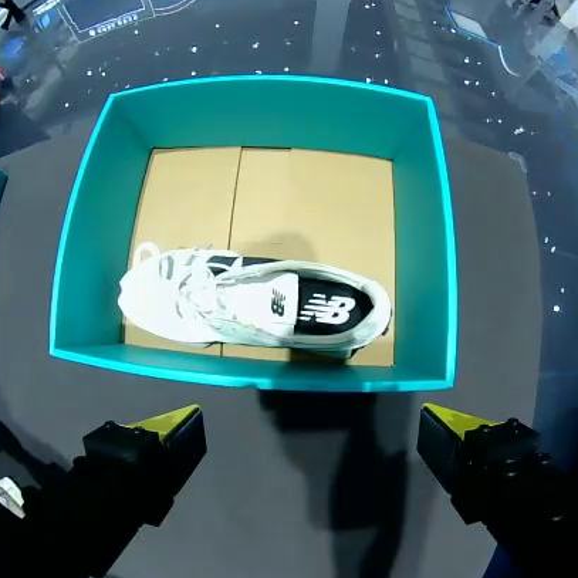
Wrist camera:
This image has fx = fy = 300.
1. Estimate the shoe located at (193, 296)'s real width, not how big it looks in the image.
Close to 7.8 cm.
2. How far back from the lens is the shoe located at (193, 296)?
27.2 cm from the camera.
